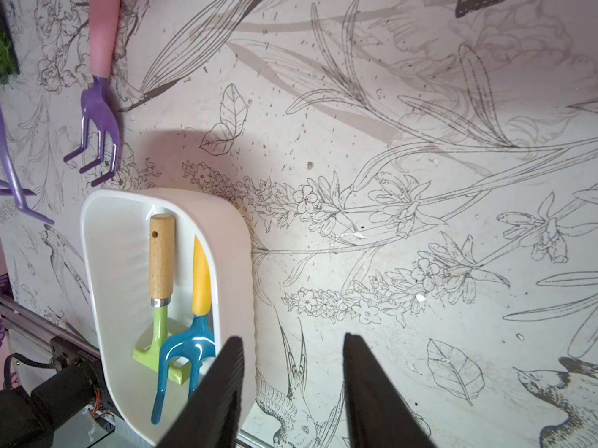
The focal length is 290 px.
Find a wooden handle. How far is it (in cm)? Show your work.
Position in the image: (161, 223)
Opposite edges: (162, 214), (162, 299)
Span in the image = 299 − 214 = 85 px
Actual span ≈ 8.2 cm
Depth = focal length × actual span / span in the image = 290 × 8.2 / 85 = 28.0 cm
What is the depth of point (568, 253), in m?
0.16
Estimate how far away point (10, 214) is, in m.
0.49
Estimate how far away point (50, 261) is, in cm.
45.5
